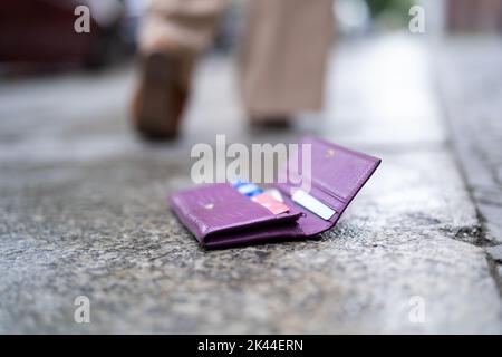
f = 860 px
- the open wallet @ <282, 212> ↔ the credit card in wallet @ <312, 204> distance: 4.1 cm.
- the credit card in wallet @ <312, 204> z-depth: 75.7 cm.
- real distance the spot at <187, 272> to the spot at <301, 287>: 9.2 cm.
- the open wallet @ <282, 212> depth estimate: 72.7 cm.
